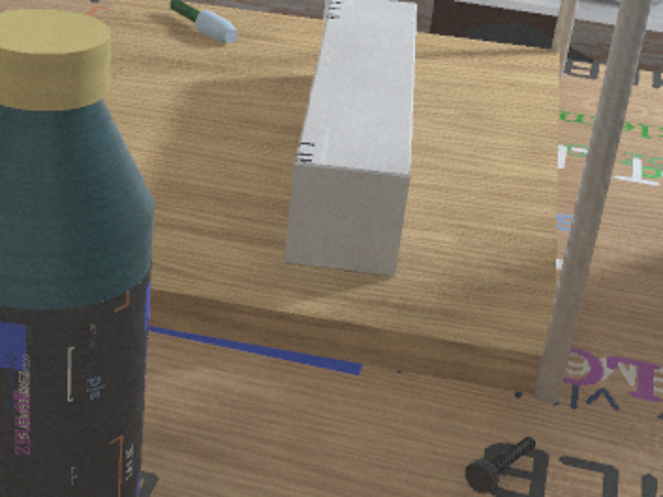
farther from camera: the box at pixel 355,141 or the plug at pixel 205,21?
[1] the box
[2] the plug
2
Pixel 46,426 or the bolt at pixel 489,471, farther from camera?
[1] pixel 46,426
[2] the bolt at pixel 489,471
2
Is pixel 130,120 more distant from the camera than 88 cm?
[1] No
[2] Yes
1
